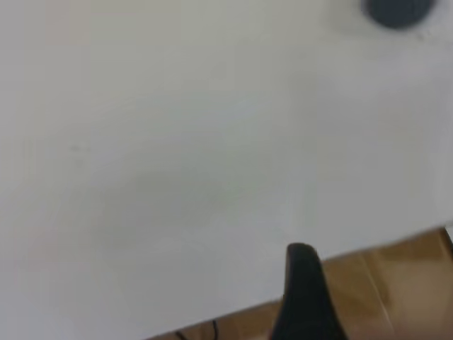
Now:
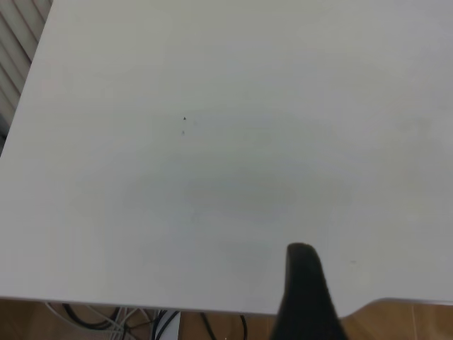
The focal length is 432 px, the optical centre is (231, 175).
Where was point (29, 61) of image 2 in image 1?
out of view
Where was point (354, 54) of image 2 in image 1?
[220, 35]
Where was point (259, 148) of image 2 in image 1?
[157, 156]
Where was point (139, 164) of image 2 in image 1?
[36, 213]
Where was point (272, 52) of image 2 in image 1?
[140, 53]
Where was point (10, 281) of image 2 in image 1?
out of view
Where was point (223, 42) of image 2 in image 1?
[85, 58]
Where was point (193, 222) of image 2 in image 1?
[114, 253]
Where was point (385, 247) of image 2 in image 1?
[304, 212]
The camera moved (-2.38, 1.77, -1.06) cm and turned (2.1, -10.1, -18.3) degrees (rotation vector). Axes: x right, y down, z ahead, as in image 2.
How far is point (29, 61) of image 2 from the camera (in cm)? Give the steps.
Match in image 1: out of view, so can't triangulate
Depth: about 69.4 cm
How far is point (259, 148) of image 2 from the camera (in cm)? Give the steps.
Match in image 1: (157, 156)
Lens distortion: small
Without the rotation = (157, 156) rotated by (-2.1, 10.1, 18.3) degrees = (240, 162)
Disparity in x = 240 - 259 = -19 px
Pixels from centre = 240 - 231 = 9 px
Depth = (focal length * move right - pixels from centre * move ahead) / disparity = (432 * (-2.38) - 9 * (-1.06)) / (-19) = (-1028.16 - (-9.54)) / (-19) = -1018.62 / (-19) = 53.6 cm
